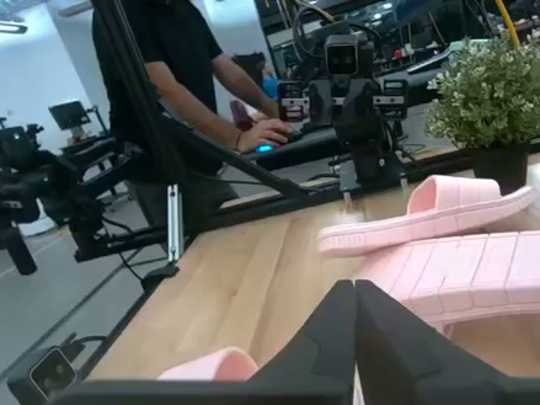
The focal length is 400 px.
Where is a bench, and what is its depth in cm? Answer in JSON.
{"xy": [244, 277], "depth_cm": 57.0}
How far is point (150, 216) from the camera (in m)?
0.856
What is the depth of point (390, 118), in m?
0.579
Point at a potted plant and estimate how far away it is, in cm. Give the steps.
Pixel: (498, 101)
Edges: (450, 59), (539, 135)
Size in pixels = √((539 - 450)² + (135 - 59)²) = 117 px
Real size ≈ 15.2 cm
Distance from the camera = focal length × real size / size in pixels = 400 × 15.2 / 117 = 52.0 cm
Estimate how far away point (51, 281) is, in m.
3.469
